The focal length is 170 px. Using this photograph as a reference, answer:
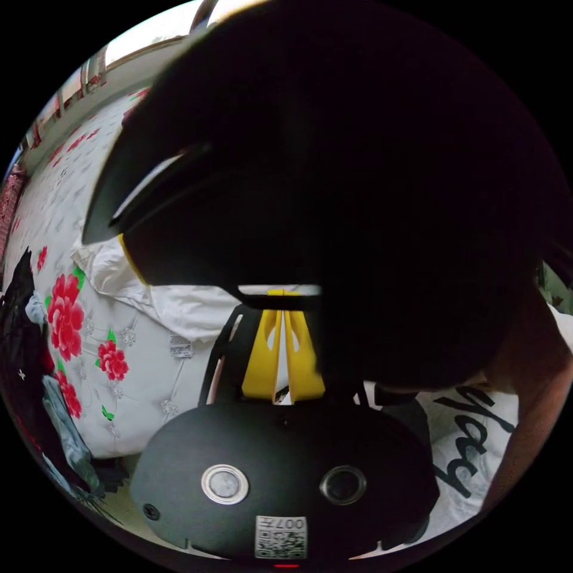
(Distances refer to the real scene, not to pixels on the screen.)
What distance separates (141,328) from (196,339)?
0.443 feet

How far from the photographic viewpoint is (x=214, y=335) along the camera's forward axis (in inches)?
12.28

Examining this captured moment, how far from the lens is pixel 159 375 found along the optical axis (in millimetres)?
260

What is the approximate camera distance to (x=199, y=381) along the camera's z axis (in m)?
0.286

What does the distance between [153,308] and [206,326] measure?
125 millimetres

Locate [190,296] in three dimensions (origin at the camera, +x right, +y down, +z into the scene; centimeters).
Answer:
(-20.3, 1.0, 30.9)

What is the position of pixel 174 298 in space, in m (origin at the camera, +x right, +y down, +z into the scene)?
(-0.238, 0.014, 0.299)

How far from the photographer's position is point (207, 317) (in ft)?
1.027

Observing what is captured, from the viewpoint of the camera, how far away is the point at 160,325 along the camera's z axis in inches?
11.14

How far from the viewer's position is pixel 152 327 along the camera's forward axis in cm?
27.6

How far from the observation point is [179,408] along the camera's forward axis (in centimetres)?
25.7

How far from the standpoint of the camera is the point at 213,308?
321mm

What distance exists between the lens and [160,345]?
27.5 cm

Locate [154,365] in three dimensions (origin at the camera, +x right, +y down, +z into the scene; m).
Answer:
(-0.283, 0.155, 0.261)
